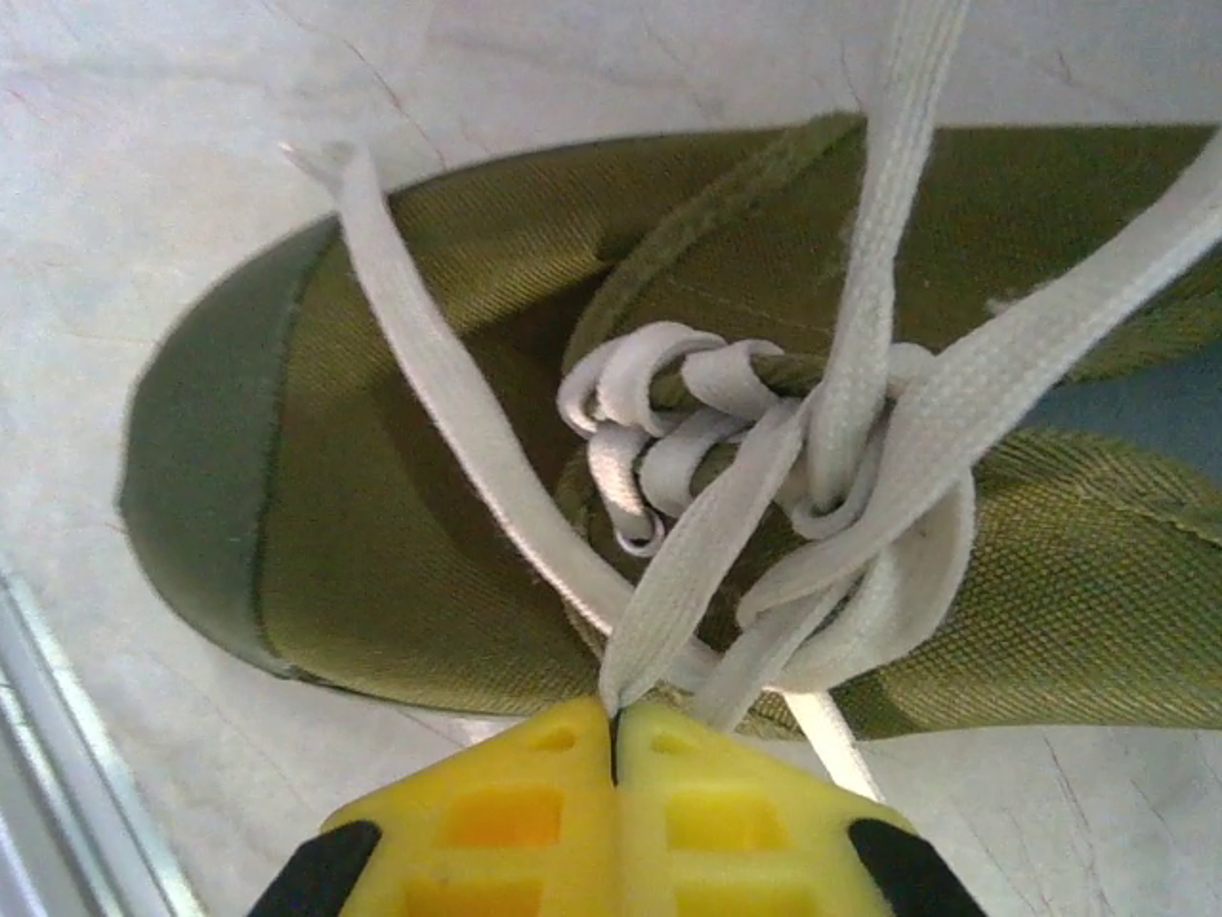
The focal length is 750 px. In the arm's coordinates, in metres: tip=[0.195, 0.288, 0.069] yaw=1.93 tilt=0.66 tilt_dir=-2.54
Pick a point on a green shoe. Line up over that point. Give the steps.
Green shoe: at (308, 520)
Going straight down, the gripper lands at: (666, 688)
Error right in the picture ≈ -0.056 m
Error up in the picture ≈ 0.032 m
Picture right, in the arm's axes = (cos(yaw), sin(yaw)) = (cos(1.93), sin(1.93)) = (-0.352, 0.936)
Picture up, in the arm's axes = (-sin(yaw), cos(yaw)) = (-0.936, -0.352)
Move = error right × picture right + error up × picture up = -0.056 × (-0.352, 0.936) + 0.032 × (-0.936, -0.352) = (-0.010, -0.064) m
Target = tip + move = (0.195, 0.288) + (-0.010, -0.064) = (0.185, 0.224) m
Length of the move = √((-0.010)² + (-0.064)²) = 0.065 m
Lined up to begin with (within 0.02 m)? 0.065 ≥ 0.02, so no
